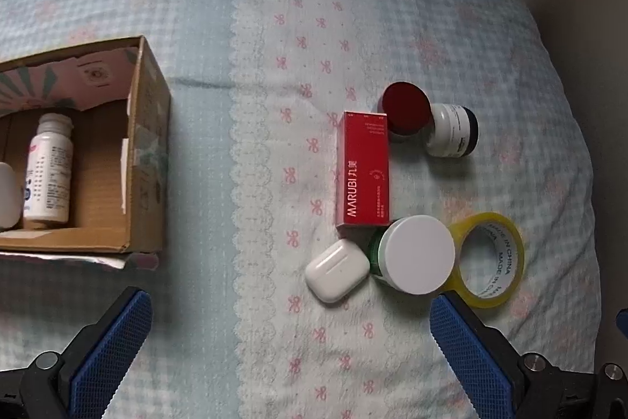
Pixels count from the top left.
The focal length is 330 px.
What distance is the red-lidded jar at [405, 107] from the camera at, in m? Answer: roughly 0.315 m
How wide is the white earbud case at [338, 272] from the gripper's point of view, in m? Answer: roughly 0.061 m
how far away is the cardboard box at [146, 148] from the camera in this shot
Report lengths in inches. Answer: roughly 9.9 in
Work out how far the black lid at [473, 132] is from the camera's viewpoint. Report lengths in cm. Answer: roughly 30.5 cm
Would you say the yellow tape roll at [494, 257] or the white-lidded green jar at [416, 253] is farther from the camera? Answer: the yellow tape roll
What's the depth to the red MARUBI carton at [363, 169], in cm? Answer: roughly 29.7 cm
